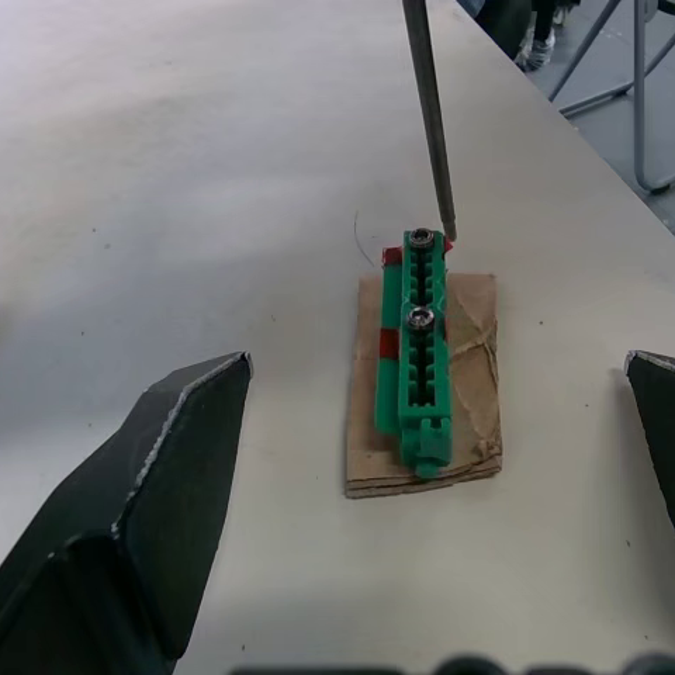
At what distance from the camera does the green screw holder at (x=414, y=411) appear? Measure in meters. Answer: About 0.091 m
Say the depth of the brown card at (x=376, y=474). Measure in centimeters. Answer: About 9.5 cm
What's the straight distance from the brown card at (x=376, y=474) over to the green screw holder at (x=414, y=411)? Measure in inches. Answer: About 0.5 in
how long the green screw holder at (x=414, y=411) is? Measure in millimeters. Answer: About 46 mm
